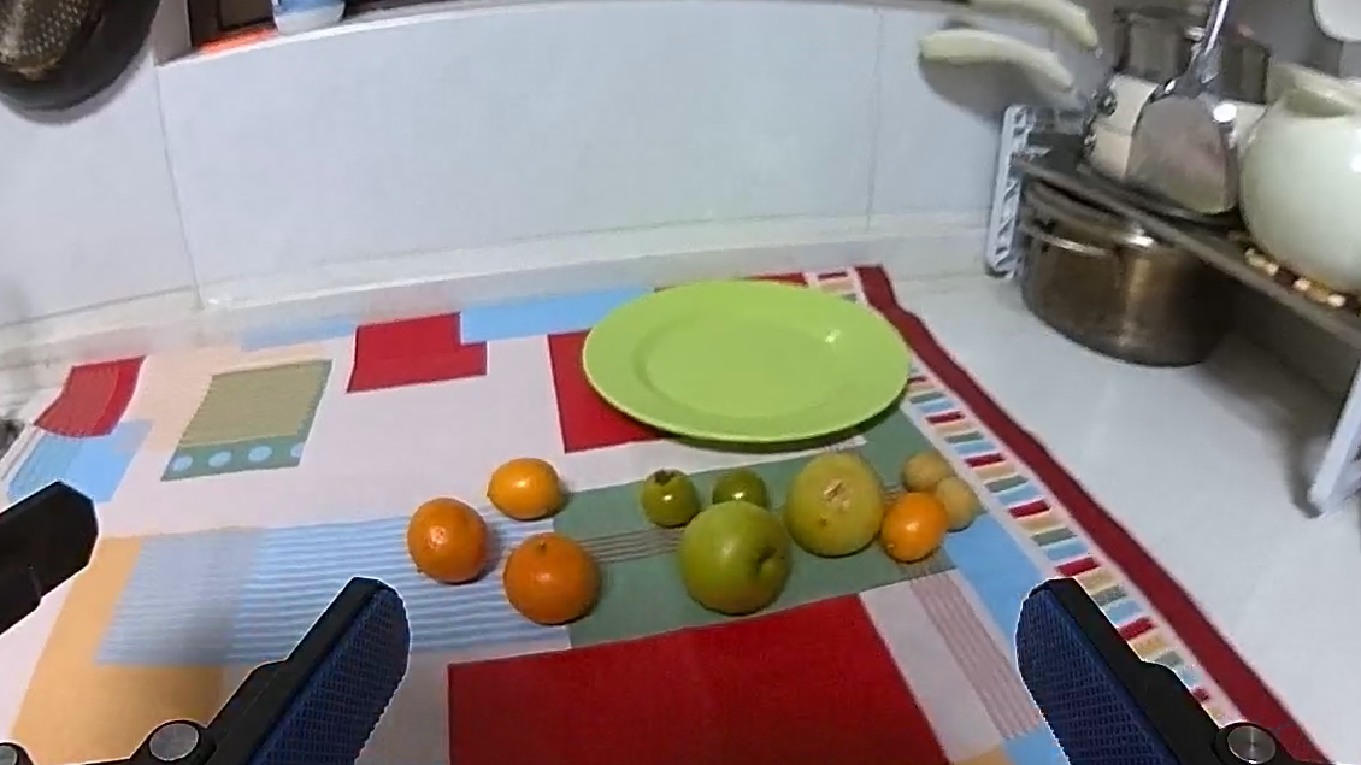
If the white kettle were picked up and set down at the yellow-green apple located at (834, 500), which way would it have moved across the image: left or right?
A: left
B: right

A

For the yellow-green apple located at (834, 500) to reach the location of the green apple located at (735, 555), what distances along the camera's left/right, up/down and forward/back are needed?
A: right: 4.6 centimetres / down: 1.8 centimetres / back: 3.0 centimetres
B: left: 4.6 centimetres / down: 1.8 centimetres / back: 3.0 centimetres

B

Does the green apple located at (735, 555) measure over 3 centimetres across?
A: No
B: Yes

B

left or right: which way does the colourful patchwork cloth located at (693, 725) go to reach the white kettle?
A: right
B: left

A

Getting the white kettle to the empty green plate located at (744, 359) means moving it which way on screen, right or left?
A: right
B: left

B

